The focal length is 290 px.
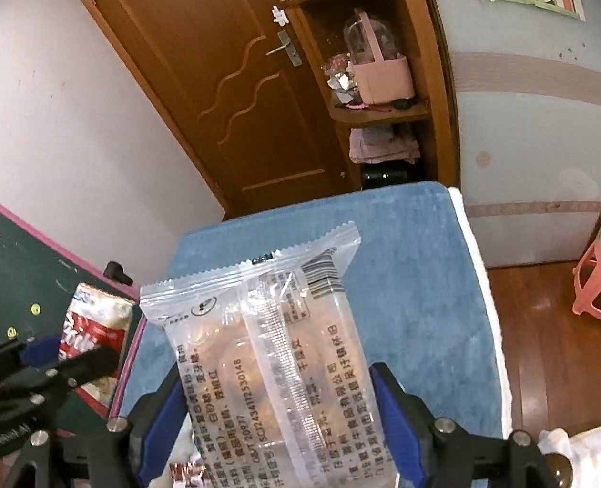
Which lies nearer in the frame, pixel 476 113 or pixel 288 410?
pixel 288 410

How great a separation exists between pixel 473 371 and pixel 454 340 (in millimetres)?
53

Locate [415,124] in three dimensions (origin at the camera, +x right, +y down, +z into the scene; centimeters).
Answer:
(44.2, -47.4, 99.9)

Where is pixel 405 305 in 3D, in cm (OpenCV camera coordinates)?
(16.1, 8.9, 41.5)

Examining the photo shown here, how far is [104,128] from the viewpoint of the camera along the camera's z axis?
105.2 cm

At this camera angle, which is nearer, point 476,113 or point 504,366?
point 504,366

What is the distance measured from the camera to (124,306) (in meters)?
0.15

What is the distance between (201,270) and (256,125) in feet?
3.61

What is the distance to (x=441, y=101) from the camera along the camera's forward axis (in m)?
0.64

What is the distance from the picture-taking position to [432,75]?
0.59 metres

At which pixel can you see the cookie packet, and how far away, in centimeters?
(96, 323), 14.9 centimeters

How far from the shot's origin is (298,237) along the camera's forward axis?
599mm

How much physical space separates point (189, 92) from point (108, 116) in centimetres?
45.1

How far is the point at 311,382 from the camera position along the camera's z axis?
0.10 meters

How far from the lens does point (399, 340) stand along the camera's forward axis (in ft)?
1.25

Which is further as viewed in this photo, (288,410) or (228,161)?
(228,161)

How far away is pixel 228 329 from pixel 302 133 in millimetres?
1519

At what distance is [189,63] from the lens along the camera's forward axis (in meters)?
1.21
